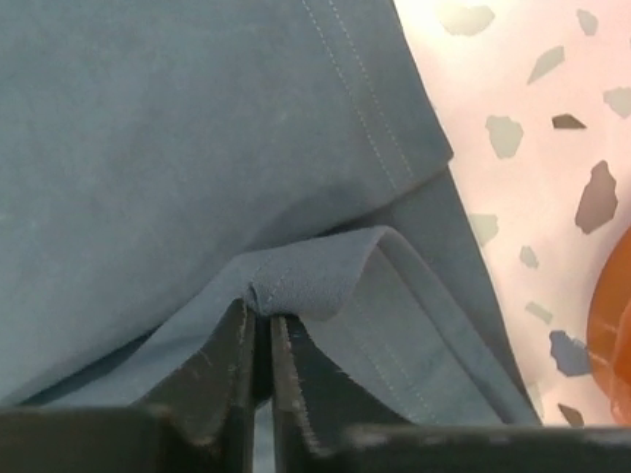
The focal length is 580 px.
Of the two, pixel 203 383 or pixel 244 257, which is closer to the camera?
pixel 203 383

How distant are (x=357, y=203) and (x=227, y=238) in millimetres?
42

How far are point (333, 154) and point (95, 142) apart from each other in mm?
72

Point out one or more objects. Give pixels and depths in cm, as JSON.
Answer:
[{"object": "shirt", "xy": [82, 105], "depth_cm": 16.5}]

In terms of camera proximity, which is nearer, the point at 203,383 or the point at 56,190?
the point at 203,383

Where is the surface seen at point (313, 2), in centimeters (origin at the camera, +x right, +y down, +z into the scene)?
(-0.1, -6.7, 16.6)

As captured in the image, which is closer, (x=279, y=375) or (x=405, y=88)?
(x=279, y=375)

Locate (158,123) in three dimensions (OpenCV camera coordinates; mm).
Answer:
(-47, -34, 169)

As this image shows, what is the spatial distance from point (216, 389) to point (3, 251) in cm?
12.0

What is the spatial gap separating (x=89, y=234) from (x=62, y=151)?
2.6cm

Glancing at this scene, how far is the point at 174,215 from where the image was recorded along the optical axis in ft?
0.574

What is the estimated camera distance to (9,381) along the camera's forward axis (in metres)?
0.181

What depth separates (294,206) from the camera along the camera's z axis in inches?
7.03

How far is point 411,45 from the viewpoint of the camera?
0.172 metres

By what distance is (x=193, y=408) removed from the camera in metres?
0.078

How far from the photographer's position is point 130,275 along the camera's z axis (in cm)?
17.8

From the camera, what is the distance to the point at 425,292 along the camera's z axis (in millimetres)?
186

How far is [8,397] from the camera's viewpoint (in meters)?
0.182
